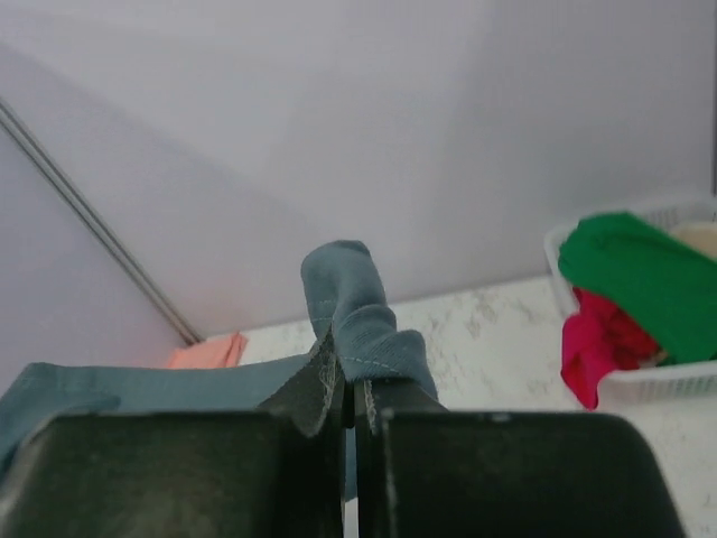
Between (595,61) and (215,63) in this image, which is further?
(215,63)

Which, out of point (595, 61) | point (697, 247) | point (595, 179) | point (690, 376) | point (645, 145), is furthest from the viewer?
point (595, 179)

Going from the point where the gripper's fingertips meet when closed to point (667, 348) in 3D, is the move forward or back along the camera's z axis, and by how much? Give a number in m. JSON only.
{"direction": "forward", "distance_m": 0.372}

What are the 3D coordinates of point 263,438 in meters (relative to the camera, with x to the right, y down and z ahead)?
(-0.007, 0.013, 0.033)

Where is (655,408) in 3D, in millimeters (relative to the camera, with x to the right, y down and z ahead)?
(397, 184, 575)

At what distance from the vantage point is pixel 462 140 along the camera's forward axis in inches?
28.89

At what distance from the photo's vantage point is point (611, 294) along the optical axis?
1.875 ft

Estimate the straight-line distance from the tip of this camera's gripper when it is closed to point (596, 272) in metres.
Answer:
0.56

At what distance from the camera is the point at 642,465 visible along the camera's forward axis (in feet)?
0.10

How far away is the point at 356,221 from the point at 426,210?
0.459ft

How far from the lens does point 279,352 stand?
39.90 inches

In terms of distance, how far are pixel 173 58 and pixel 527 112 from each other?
0.60 m

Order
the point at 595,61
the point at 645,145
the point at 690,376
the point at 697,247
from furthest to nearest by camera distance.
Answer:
the point at 645,145
the point at 595,61
the point at 697,247
the point at 690,376

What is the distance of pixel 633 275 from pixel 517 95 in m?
0.32

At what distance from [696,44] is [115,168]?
1.02 meters

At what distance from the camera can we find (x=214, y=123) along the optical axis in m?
0.81

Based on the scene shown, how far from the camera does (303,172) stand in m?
0.83

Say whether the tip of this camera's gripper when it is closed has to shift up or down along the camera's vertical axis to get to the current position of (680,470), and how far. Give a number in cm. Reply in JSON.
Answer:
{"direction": "down", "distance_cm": 21.4}

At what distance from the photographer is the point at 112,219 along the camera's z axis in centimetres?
100.3

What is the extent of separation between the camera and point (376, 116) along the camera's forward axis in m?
0.74

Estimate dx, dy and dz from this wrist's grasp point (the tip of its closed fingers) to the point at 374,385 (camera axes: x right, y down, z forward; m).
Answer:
(0.006, 0.003, -0.059)

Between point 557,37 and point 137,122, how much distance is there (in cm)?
74.2

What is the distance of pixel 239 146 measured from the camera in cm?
82.4

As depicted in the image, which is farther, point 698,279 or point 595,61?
point 595,61

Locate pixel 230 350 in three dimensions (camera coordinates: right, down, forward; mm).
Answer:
(-304, 193, 1055)

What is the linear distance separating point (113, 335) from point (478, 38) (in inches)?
37.99

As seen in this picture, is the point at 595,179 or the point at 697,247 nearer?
the point at 697,247
